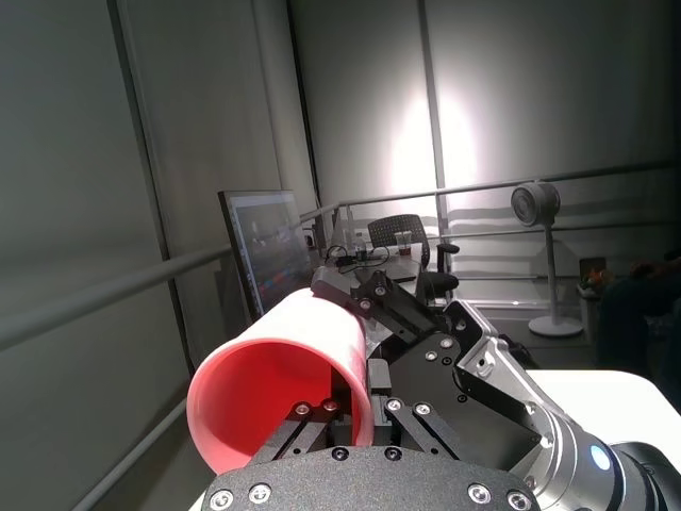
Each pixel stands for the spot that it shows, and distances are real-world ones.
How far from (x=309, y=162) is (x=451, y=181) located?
115.1 centimetres

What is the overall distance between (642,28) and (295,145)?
2362 millimetres

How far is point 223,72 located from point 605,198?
8.590ft

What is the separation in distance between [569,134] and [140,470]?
309.3 cm

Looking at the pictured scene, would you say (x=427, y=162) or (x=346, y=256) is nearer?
(x=346, y=256)

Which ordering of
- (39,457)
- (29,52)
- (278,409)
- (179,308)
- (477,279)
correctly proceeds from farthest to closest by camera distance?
(477,279)
(179,308)
(29,52)
(39,457)
(278,409)

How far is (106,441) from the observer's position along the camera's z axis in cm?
103.0

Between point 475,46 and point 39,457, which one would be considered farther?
point 475,46

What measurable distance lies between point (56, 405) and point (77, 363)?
9.9 centimetres

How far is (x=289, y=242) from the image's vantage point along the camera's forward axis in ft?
4.688

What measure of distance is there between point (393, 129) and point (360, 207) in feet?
2.162

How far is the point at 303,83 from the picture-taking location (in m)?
3.314

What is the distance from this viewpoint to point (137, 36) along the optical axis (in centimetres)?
135.8

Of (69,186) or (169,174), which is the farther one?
(169,174)

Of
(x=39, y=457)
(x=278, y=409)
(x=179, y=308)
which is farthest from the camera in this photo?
(x=179, y=308)

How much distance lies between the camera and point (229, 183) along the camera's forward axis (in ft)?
6.317

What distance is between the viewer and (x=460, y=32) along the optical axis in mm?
2903

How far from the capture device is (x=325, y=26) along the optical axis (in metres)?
3.169

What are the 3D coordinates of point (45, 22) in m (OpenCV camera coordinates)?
(-0.708, -0.563, 1.004)

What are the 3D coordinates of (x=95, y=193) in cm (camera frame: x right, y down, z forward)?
(-63.9, -16.3, 109.5)

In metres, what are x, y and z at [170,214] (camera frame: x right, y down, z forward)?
(-0.572, -0.139, 1.432)

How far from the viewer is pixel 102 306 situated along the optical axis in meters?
0.797

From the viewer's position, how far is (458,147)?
10.153ft
